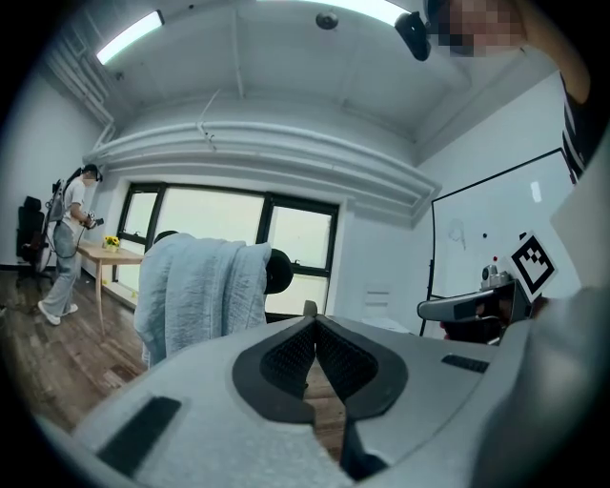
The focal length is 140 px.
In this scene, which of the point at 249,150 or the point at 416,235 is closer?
the point at 249,150

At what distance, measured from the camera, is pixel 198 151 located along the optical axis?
1179mm

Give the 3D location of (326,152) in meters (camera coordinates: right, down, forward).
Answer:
(0.156, -0.861, 1.199)

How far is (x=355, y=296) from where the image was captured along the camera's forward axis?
1.479 metres

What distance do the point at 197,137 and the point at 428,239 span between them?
105.00 inches

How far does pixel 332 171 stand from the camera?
1.471 m

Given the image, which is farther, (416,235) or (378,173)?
(416,235)

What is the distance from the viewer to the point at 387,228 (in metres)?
1.617

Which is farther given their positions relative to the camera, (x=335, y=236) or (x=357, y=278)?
(x=335, y=236)

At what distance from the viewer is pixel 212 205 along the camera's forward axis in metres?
1.616

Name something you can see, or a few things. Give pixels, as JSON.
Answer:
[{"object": "garment", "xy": [195, 291]}]

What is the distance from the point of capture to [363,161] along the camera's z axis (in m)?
1.246

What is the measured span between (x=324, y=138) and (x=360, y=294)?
5.132 ft

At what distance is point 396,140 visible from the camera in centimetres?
166.7

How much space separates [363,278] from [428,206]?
1.193 meters

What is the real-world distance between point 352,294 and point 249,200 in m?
1.652

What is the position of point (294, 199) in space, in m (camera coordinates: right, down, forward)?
(-0.181, -0.556, 1.733)

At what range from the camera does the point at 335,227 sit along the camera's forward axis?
5.779 feet
